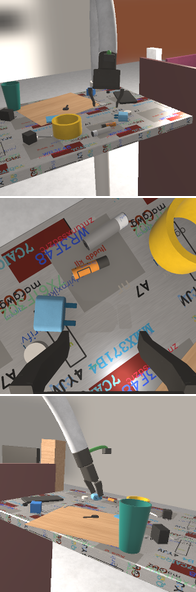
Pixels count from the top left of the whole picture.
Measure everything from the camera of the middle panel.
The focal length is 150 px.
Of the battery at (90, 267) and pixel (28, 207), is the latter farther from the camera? yes
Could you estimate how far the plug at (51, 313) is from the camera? 0.180 m
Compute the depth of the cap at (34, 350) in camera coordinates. 0.189 m
